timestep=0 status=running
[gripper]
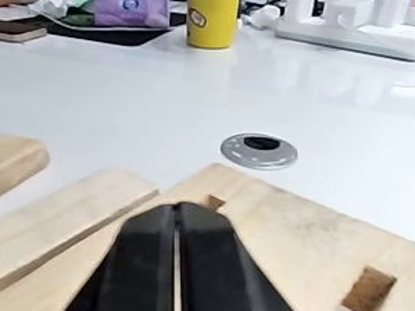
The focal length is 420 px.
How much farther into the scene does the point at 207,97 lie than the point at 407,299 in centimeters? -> 26.5
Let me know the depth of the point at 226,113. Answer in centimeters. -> 40.2
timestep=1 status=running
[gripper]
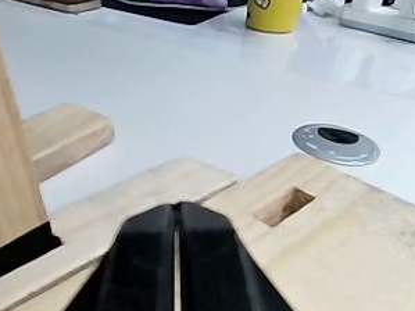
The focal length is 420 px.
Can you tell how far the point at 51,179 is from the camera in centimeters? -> 22.7
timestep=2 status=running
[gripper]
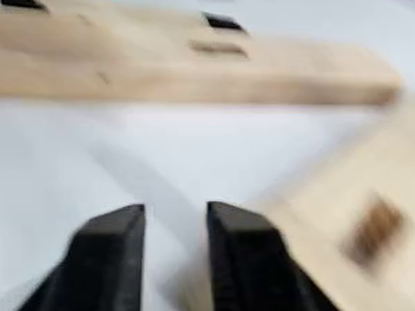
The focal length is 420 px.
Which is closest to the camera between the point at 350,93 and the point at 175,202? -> point at 175,202
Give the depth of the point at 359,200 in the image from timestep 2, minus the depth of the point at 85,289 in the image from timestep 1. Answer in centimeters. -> 7.0
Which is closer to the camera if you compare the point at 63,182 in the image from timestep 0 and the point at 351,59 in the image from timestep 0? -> point at 63,182 in the image from timestep 0
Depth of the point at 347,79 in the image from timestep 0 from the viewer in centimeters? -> 52.2
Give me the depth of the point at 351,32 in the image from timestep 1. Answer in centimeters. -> 64.5
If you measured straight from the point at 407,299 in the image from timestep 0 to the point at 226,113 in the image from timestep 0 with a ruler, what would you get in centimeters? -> 25.8
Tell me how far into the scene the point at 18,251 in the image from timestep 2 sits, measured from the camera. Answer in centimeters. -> 11.1
